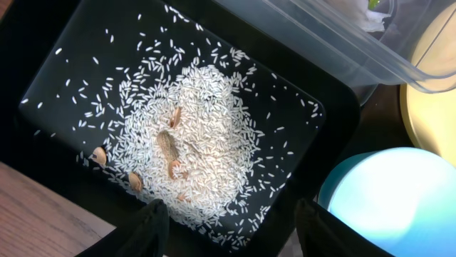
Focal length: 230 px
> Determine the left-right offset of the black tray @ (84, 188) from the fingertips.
12.1 cm left
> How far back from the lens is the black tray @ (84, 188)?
19.2 cm
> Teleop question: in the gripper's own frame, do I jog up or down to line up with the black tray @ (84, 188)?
down
